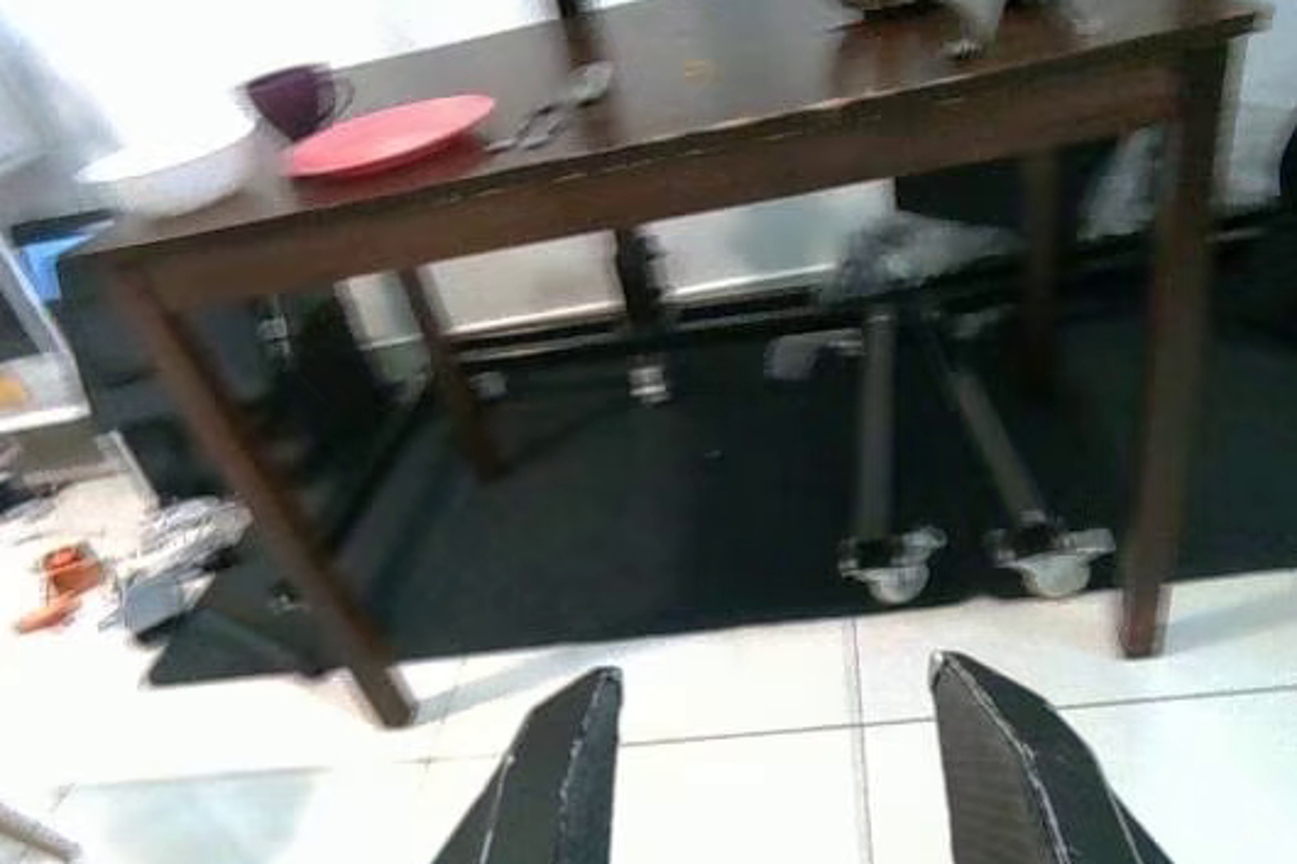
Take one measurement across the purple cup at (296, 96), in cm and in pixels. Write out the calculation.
Real size ≈ 8.3 cm
Edges: (264, 118), (331, 73)
Size in pixels = sqrt((331 - 264)^2 + (118 - 73)^2) = 81 px
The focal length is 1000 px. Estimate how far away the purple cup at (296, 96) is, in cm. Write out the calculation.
Depth = focal length * real size / size in pixels = 1000 * 8.3 / 81 = 102.5 cm
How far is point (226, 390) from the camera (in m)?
0.970
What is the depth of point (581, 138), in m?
0.815
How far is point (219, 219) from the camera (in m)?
0.868
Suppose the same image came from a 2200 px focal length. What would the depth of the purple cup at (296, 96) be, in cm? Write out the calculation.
Depth = focal length * real size / size in pixels = 2200 * 8.3 / 81 = 225.4 cm
